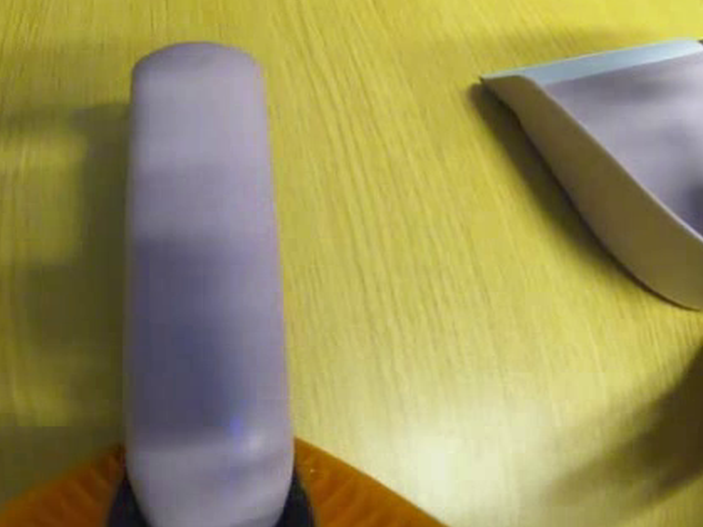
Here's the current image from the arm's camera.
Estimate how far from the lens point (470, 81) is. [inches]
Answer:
approx. 8.5in
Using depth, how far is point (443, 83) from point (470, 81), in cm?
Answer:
approx. 1.4cm
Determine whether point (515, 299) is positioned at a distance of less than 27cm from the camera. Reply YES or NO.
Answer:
YES
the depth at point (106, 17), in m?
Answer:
approx. 0.183m
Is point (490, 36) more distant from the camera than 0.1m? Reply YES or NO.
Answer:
YES
